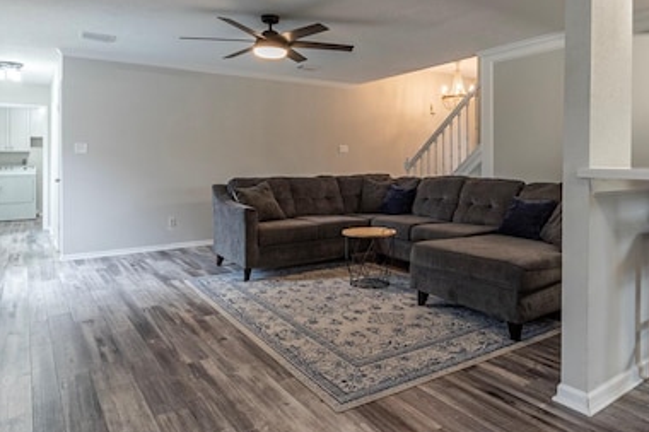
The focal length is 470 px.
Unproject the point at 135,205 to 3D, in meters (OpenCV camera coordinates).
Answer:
(-2.19, -0.15, 5.66)

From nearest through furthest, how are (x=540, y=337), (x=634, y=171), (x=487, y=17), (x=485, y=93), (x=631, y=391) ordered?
(x=634, y=171) → (x=631, y=391) → (x=540, y=337) → (x=487, y=17) → (x=485, y=93)

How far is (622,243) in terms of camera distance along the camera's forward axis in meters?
2.15

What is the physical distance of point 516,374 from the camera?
243 centimetres

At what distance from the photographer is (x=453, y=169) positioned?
20.4 feet

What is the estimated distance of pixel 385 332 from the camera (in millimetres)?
3000

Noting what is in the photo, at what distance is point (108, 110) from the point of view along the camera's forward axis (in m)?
5.39

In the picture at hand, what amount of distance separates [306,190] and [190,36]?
203cm

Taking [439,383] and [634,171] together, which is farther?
[439,383]

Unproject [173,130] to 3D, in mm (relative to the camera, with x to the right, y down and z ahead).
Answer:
(-1829, -1068, 5783)

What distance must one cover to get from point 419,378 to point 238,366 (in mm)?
938

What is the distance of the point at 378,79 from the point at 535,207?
3.66 meters

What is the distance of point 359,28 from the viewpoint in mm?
4140

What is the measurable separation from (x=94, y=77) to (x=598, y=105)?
16.8 ft

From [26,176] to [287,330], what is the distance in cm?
780

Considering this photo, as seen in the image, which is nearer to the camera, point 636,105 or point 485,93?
point 636,105

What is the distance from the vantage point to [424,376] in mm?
2420

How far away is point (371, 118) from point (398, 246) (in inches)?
129

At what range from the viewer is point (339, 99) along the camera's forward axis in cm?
696

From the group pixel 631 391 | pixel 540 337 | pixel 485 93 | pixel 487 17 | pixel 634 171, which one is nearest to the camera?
pixel 634 171

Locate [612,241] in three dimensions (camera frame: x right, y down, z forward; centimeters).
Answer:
(130, 11, 209)

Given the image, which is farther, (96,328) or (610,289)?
(96,328)

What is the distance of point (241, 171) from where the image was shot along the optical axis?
20.7ft
